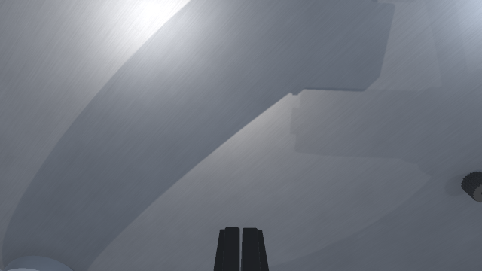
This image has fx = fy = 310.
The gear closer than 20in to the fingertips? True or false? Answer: true
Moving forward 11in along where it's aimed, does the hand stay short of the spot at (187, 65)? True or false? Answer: false
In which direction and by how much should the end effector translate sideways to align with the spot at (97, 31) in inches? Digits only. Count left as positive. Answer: +4.3
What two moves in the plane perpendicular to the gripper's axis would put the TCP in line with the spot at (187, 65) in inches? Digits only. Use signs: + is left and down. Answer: [+1.6, -1.7]
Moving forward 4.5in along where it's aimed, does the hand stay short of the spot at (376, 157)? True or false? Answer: true
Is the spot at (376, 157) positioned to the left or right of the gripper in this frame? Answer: right
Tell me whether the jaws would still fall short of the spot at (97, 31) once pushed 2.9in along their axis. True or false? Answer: true
